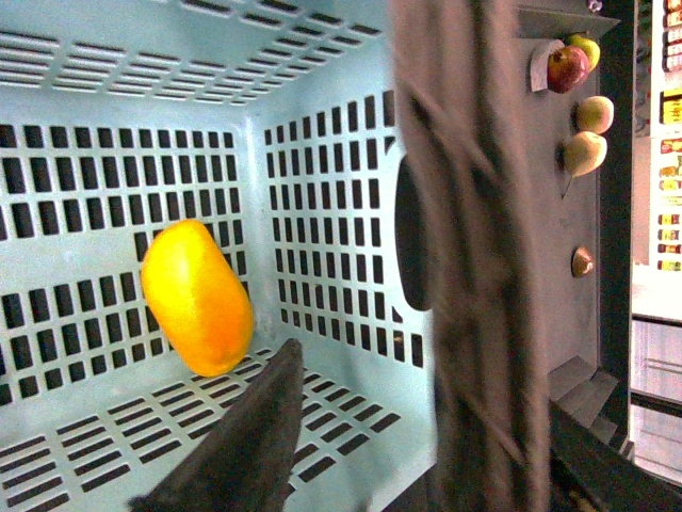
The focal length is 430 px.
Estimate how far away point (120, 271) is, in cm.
29.3
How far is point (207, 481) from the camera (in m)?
0.066
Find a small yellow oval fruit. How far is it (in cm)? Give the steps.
Position in the image: (586, 149)
Opposite edges: (569, 141), (598, 165)
Size in pixels = √((598 − 569)² + (165 − 141)²) = 38 px
True size ≈ 7.5 cm
Depth = focal length × true size / size in pixels = 430 × 7.5 / 38 = 84.9 cm
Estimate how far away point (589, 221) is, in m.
1.053
